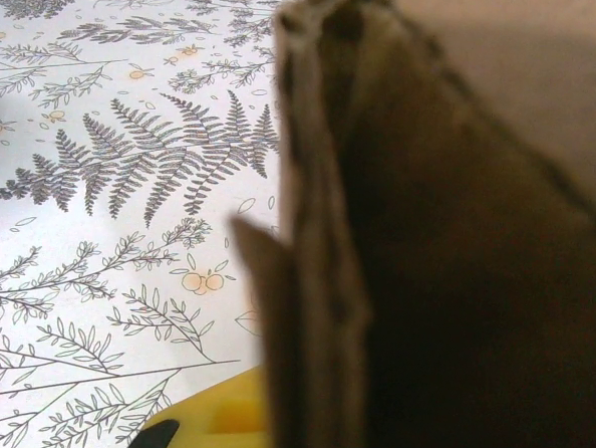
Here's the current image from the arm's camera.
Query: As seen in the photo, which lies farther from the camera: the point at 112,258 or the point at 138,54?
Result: The point at 138,54 is further.
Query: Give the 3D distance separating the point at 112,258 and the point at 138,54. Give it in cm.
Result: Close to 16.3cm.
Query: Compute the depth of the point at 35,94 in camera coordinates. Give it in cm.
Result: It's about 24.6cm away.
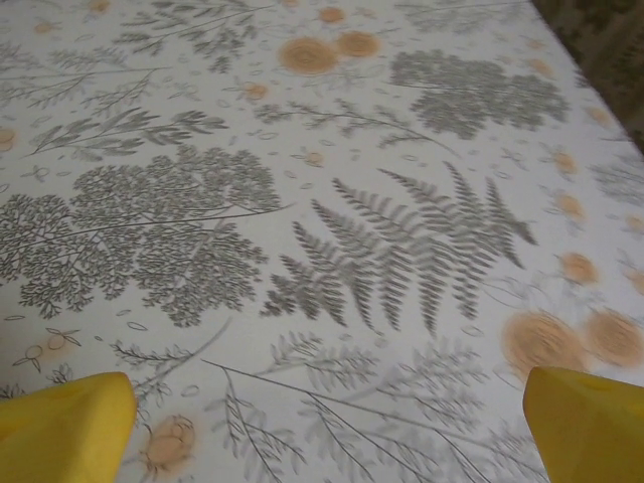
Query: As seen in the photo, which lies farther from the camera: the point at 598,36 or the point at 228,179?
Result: The point at 598,36 is further.
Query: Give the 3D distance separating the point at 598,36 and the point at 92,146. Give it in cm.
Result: Close to 42.1cm.
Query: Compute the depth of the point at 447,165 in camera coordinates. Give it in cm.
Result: It's about 24.3cm away.
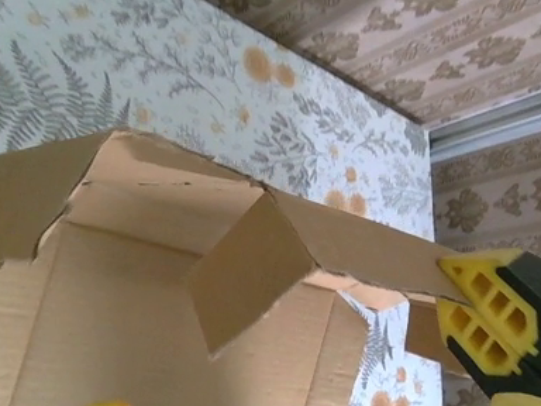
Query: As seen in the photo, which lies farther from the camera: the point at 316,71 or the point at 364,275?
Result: The point at 316,71 is further.
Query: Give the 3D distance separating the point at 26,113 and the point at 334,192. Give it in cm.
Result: Close to 34.4cm.
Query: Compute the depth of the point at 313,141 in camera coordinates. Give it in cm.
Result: It's about 63.3cm away.
